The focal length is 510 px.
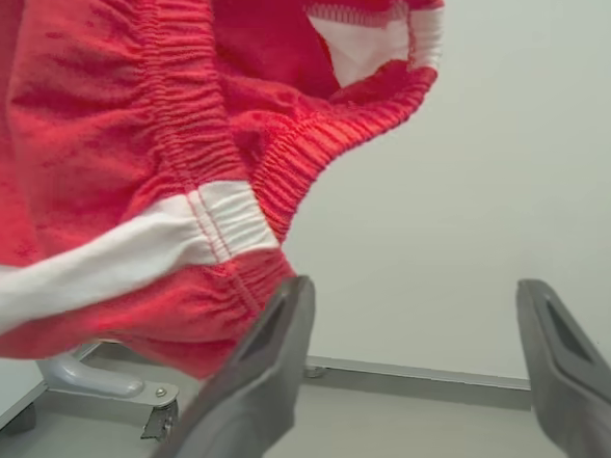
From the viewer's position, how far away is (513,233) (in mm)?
614

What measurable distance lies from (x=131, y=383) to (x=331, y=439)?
302 mm

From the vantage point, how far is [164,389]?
77.3cm

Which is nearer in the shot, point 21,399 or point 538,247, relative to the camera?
point 538,247

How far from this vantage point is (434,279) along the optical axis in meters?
0.677

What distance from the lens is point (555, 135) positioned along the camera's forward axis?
0.556 m

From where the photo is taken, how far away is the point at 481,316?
26.45 inches

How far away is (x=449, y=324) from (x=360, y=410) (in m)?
0.202

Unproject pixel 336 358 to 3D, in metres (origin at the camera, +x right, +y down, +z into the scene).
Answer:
(0.049, 0.201, 0.785)

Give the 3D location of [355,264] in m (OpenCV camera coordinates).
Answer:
(0.072, 0.050, 0.711)

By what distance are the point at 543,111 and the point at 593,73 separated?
0.215 feet

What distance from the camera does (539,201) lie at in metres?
0.589

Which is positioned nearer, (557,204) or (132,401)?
(557,204)

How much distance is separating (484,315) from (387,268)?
0.150 m

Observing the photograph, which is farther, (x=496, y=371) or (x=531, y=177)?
(x=496, y=371)

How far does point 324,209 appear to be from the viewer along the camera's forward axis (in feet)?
2.285

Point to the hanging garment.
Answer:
(97, 118)

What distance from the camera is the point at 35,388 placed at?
2.617ft
